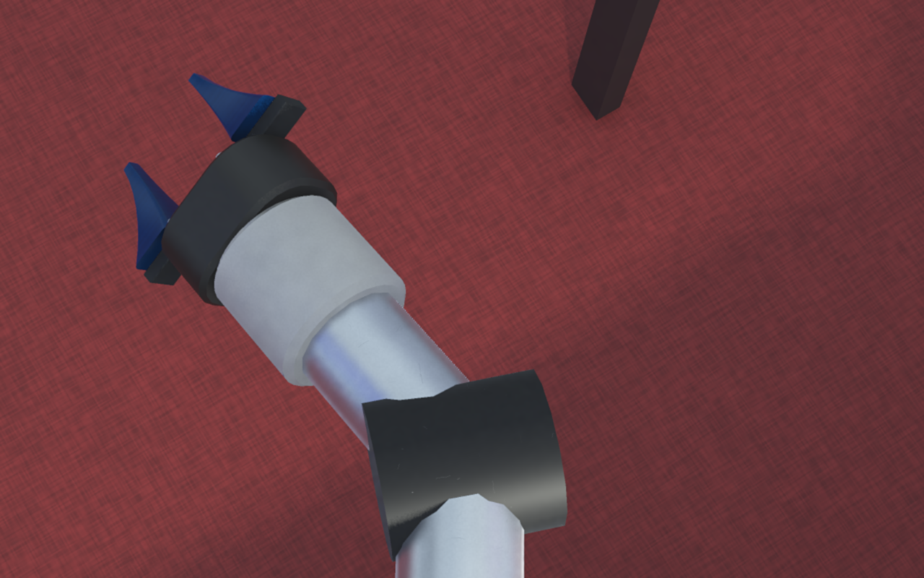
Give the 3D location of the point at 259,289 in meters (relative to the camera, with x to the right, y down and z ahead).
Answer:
(-0.077, 0.000, 0.602)

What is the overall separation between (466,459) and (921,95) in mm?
1359

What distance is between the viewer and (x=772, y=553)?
1.620m

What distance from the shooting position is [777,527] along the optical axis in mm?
1629

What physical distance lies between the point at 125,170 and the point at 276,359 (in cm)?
12.6

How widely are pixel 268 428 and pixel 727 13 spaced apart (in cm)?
70.1

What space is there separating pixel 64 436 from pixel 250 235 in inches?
42.22

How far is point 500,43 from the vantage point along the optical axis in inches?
69.81

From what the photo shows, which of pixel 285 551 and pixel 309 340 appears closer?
pixel 309 340

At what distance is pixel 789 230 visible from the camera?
1727 mm

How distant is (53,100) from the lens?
1723 millimetres

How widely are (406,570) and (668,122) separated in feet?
4.124

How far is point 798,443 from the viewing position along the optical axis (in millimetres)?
1656

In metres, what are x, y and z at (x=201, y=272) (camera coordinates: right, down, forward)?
(-0.102, -0.007, 0.622)

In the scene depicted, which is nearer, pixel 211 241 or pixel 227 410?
pixel 211 241

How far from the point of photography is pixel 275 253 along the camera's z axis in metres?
0.602

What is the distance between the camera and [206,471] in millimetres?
1613

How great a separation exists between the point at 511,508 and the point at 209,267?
15.6 cm

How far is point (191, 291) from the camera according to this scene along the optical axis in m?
1.668

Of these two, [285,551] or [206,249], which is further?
[285,551]

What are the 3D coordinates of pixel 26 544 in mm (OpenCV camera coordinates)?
(-436, 255, 1581)
